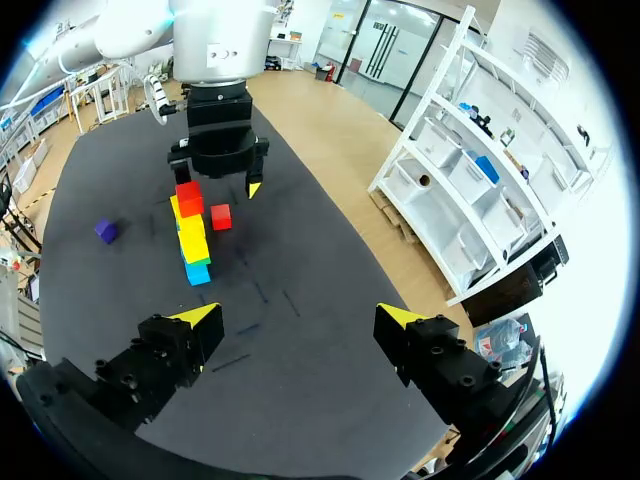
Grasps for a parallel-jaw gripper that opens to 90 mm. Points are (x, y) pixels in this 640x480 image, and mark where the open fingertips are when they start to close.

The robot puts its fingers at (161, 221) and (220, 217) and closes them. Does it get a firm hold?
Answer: Yes

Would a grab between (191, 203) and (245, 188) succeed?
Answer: No

